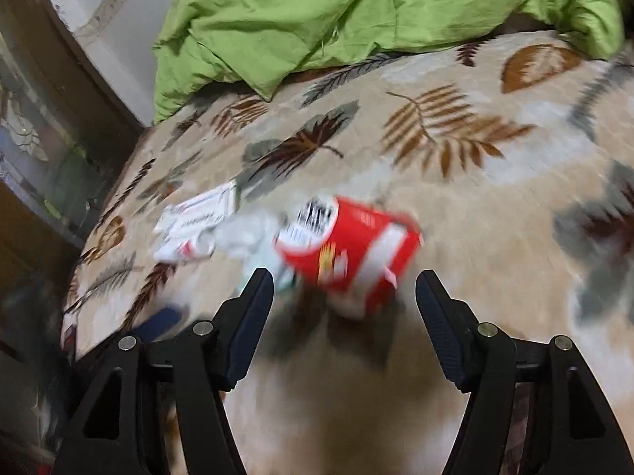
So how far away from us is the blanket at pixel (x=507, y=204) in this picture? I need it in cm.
18.4cm
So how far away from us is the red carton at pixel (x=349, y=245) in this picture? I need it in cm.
18.5cm
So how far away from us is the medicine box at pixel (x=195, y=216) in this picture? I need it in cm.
29.1cm
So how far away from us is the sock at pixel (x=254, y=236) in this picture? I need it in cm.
21.2cm
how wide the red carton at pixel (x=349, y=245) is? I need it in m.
0.090m
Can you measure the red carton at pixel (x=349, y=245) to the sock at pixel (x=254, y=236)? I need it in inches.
3.1in
